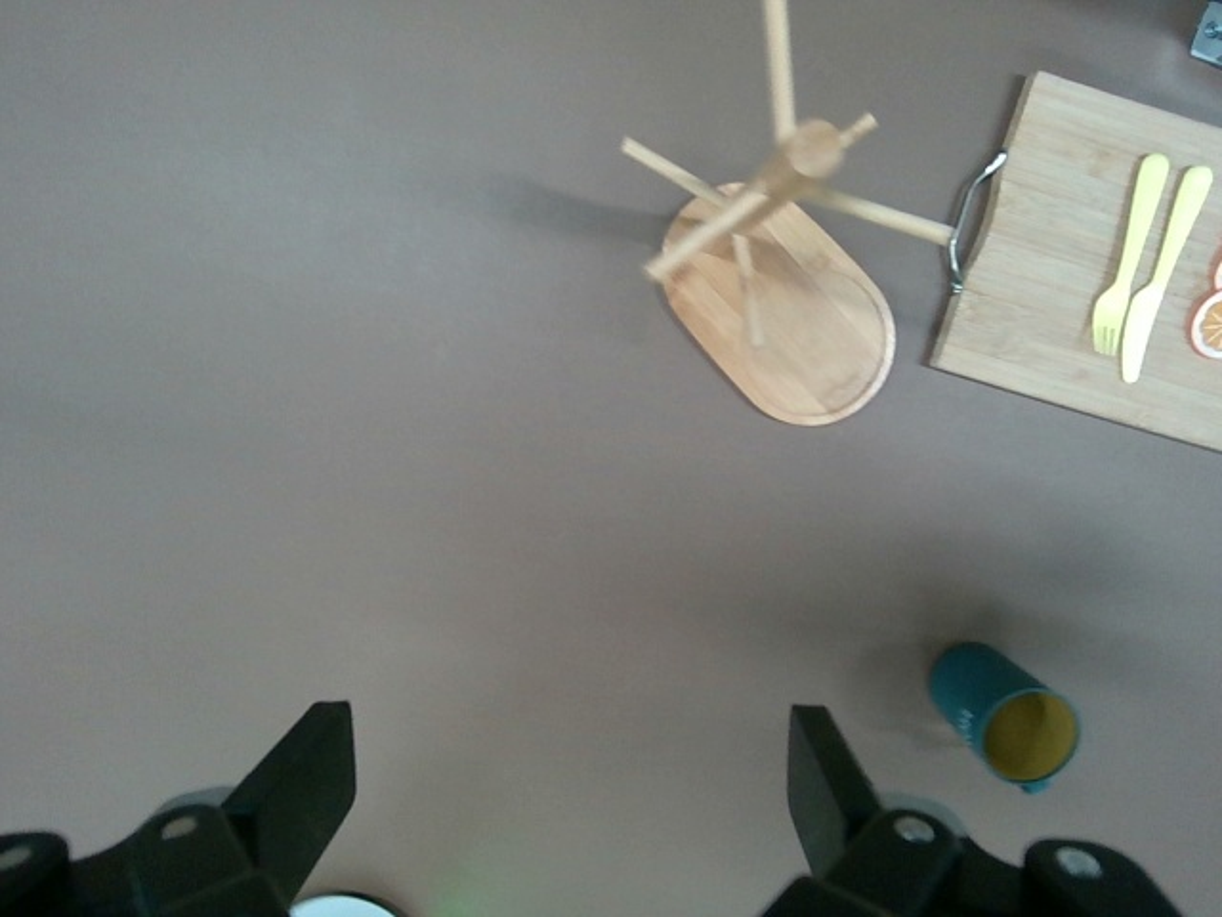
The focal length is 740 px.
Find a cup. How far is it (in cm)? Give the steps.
Location: (1020, 726)
Edge pixels: (975, 751), (1028, 674)
Apparent size = √((1028 - 975)² + (751 - 674)²) = 93 px
Actual size ≈ 7.5 cm
Distance = focal length × actual size / apparent size = 740 × 7.5 / 93 = 59.7 cm
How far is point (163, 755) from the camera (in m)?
0.66
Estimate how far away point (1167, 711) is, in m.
0.68
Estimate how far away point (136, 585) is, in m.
0.64
